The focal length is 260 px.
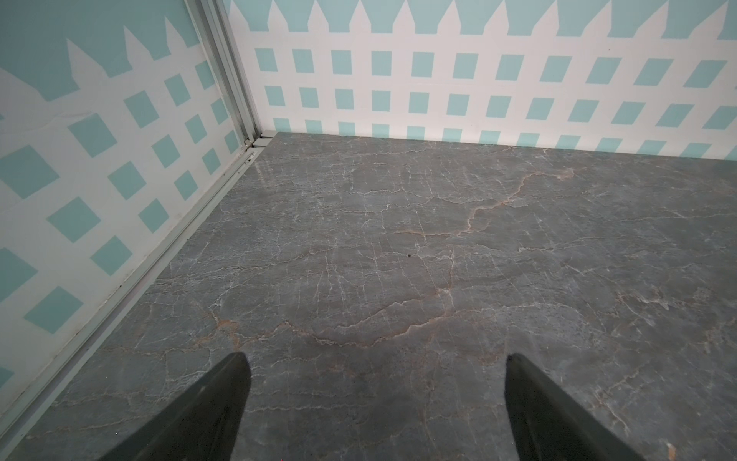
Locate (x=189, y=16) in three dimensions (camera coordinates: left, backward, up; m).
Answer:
(0.246, -0.343, 0.257)

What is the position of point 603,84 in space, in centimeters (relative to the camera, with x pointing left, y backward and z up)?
(-31.8, -35.5, 17.8)

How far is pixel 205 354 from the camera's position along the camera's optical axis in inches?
7.50

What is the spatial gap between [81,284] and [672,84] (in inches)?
28.68

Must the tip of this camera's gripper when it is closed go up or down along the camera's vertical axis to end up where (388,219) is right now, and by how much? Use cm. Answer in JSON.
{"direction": "up", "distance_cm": 5.4}

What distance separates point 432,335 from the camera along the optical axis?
19.7cm

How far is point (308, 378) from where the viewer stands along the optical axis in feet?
0.585

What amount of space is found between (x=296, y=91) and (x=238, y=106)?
0.321 feet

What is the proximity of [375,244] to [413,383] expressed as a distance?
0.394 ft

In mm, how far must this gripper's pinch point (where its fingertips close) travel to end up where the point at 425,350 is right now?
110

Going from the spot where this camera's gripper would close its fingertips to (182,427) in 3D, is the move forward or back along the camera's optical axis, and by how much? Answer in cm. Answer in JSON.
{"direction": "back", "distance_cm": 2.9}

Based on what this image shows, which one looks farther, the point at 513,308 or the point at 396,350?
the point at 513,308

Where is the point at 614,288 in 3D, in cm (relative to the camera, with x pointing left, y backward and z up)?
(-20.8, -22.2, -5.3)

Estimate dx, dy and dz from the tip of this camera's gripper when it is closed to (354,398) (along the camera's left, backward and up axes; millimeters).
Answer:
(12, -76, -57)

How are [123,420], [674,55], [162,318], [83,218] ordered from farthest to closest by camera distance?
1. [674,55]
2. [83,218]
3. [162,318]
4. [123,420]

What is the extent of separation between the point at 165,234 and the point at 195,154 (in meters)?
0.114

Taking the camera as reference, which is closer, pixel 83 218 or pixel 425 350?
pixel 425 350

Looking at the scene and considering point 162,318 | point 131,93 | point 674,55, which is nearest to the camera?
point 162,318

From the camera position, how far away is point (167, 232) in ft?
1.105

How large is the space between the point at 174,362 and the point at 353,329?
13.1 centimetres

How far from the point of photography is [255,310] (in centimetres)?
21.3

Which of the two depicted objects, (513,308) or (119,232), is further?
(119,232)

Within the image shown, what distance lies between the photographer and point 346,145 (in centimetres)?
39.4

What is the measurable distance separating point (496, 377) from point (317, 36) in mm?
431

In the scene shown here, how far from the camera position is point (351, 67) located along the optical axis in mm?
388

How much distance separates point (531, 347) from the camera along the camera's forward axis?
0.624ft

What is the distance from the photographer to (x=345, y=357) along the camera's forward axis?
18.7 centimetres
